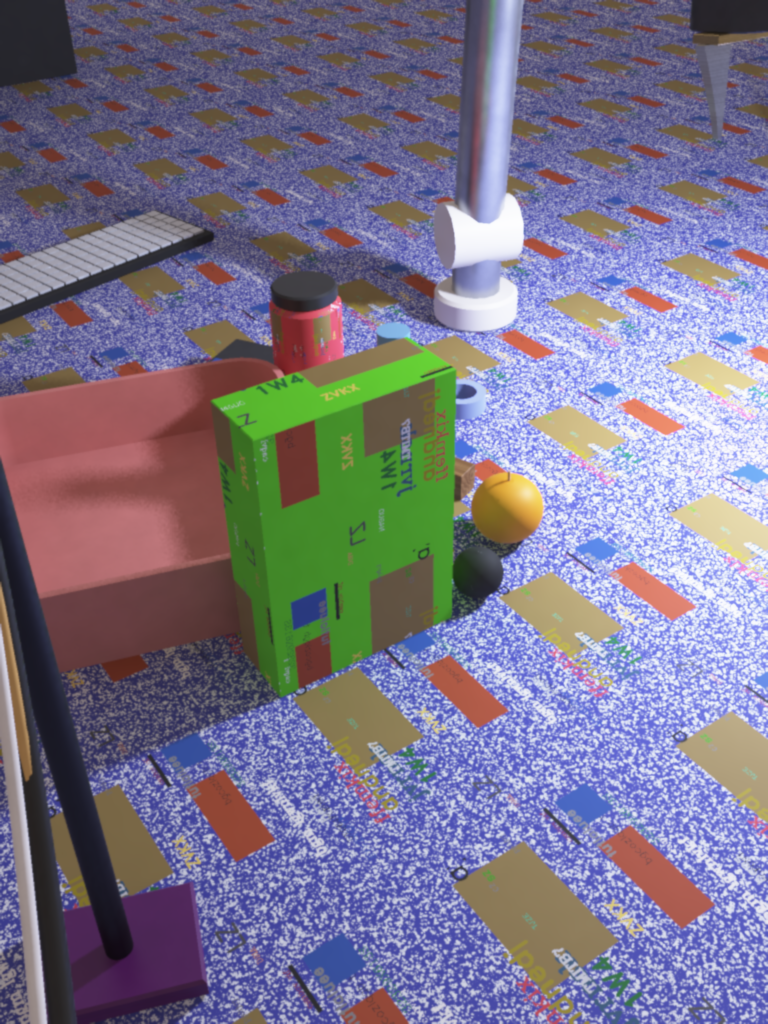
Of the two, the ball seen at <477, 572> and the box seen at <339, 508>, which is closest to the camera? box
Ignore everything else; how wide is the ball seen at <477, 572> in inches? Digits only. 1.6
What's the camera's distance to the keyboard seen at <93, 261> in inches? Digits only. 56.8
